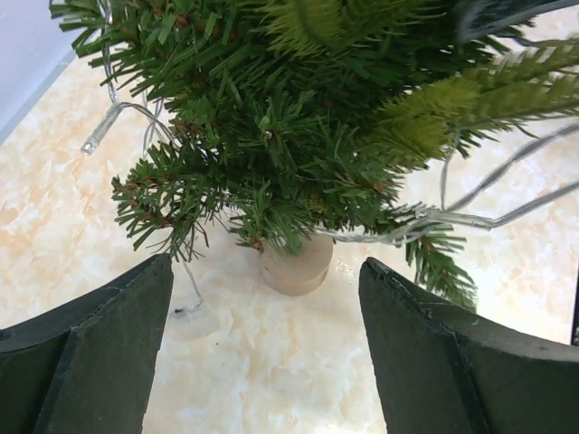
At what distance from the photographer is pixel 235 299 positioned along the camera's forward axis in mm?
408

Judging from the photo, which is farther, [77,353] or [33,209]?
[33,209]

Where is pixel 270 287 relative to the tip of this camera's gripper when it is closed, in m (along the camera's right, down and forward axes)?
(-0.010, 0.056, 0.264)

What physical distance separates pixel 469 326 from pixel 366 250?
349mm

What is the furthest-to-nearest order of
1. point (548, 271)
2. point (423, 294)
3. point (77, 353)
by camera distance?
point (548, 271) > point (423, 294) > point (77, 353)

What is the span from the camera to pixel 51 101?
531 mm

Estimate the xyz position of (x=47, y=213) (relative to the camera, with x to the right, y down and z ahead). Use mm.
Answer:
(-295, -4, 453)

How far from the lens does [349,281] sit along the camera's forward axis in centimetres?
41.6

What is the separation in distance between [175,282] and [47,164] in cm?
24.7

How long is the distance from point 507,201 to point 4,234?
58.7 cm

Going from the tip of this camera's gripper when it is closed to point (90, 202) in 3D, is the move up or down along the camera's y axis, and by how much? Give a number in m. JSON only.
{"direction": "up", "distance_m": 0.037}

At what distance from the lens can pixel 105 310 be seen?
0.090 meters

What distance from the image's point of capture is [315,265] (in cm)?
37.3

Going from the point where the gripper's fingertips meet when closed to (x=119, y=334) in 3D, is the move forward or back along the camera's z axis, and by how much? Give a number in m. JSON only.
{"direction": "back", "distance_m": 0.053}

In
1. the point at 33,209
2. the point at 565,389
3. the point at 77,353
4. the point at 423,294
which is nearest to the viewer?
the point at 565,389

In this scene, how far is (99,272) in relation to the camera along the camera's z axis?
1.379 feet

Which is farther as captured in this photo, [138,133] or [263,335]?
[138,133]

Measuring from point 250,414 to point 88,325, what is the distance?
32.2 cm

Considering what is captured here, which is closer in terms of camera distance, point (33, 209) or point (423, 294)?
point (423, 294)

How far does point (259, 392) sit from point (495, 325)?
0.324 meters

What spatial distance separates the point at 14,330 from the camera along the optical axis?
0.077 m

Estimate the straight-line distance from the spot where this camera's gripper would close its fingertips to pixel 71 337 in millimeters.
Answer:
82

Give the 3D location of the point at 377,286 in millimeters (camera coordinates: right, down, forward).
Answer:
(28, 22, 126)

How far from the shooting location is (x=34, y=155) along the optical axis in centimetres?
49.1

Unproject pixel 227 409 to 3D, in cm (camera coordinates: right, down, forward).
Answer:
(-5.9, 18.0, 36.2)

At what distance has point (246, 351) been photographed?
0.385 meters

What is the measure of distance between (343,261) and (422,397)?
33.6 cm
